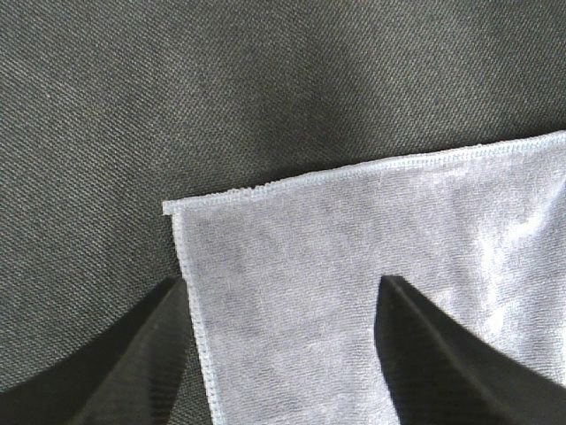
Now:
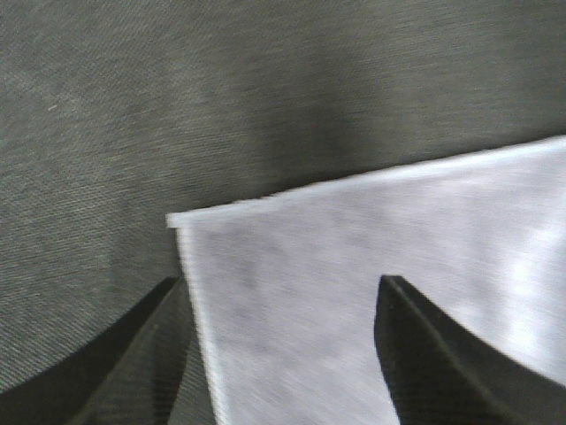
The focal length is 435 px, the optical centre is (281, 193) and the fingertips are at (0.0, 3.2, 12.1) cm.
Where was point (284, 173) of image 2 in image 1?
[277, 163]
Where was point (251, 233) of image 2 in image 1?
[241, 221]
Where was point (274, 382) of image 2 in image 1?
[261, 363]
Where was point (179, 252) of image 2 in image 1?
[172, 239]
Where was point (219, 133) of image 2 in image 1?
[213, 123]
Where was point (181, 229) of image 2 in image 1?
[175, 216]
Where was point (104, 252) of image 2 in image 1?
[98, 238]
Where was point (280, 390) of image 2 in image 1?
[268, 371]
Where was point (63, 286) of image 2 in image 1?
[57, 271]
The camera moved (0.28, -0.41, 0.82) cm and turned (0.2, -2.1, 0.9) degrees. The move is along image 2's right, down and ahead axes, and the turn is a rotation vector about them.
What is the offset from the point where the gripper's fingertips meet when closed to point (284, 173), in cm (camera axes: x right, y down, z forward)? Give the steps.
In image 1: (277, 163)
Lens distortion: small
With the camera's turn undone = (277, 163) rotated by (-0.2, 2.1, -0.9) degrees = (292, 164)
Disparity in y = 164 - 173 = -9 px, too small to triangulate
Depth by eye ~ 19.0 cm
Right of the camera = (x - centre x) * depth / focal length = (284 - 281) * 19.0 / 435 = 0.1 cm
Down from the camera = (y - centre y) * depth / focal length = (173 - 193) * 19.0 / 435 = -0.9 cm
Offset = (right, down, depth) - fingertips = (0.1, -0.9, 19.0) - (0.0, 3.2, 12.1) = (0.1, -4.1, 6.9) cm
Would closing now pinch that exact spot? no
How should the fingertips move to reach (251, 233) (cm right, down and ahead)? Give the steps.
In image 1: (241, 221)
Lens distortion: small, but the parallax is too slight for a reliable depth
Depth by eye ~ 18.8 cm
Right of the camera = (x - centre x) * depth / focal length = (251 - 281) * 18.8 / 435 = -1.3 cm
Down from the camera = (y - centre y) * depth / focal length = (233 - 193) * 18.8 / 435 = 1.7 cm
Offset = (right, down, depth) - fingertips = (-1.3, 1.7, 18.8) - (0.0, 3.2, 12.1) = (-1.3, -1.5, 6.7) cm
Would closing now pinch that exact spot? no
